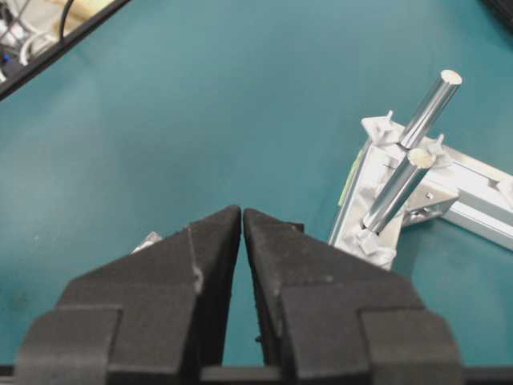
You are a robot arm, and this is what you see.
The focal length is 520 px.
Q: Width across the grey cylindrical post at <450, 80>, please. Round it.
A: That'd be about 1 centimeter.
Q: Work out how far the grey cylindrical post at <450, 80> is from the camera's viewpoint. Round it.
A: 25 centimeters from the camera.
